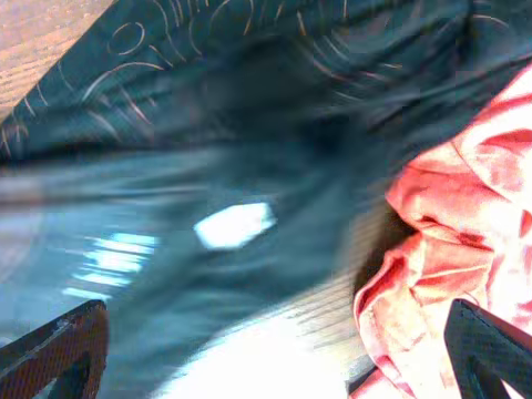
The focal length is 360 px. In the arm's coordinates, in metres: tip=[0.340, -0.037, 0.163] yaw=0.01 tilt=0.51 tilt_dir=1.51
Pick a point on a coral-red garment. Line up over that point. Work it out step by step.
Coral-red garment: pixel (513, 198)
Where the gripper would land: (267, 262)
Offset right in the image ~ 0.180 m
Offset up in the image ~ 0.048 m
Image right, in the arm's axes = (cos(yaw), sin(yaw)) = (cos(0.01), sin(0.01)) = (1.000, 0.010)
Image up, in the arm's axes = (-sin(yaw), cos(yaw)) = (-0.010, 1.000)
Move = offset right * image right + offset up * image up = 0.180 * (1.000, 0.010) + 0.048 * (-0.010, 1.000) = (0.180, 0.050) m
Goal = tip + move = (0.340, -0.037) + (0.180, 0.050) = (0.520, 0.013) m
Distance to move = sqrt(0.180**2 + 0.050**2) = 0.187 m
Lined up before the move (within 0.02 m)? 0.187 >= 0.02, so no
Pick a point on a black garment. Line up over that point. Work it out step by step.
Black garment: pixel (215, 105)
Where the gripper would land: (267, 262)
Offset right in the image ~ -0.040 m
Offset up in the image ~ 0.117 m
Image right, in the arm's axes = (cos(yaw), sin(yaw)) = (cos(0.01), sin(0.01)) = (1.000, 0.010)
Image up, in the arm's axes = (-sin(yaw), cos(yaw)) = (-0.010, 1.000)
Move = offset right * image right + offset up * image up = -0.040 * (1.000, 0.010) + 0.117 * (-0.010, 1.000) = (-0.041, 0.117) m
Goal = tip + move = (0.340, -0.037) + (-0.041, 0.117) = (0.299, 0.080) m
Distance to move = sqrt((-0.041)**2 + 0.117**2) = 0.124 m
Lined up before the move (within 0.02 m)? 0.124 >= 0.02, so no
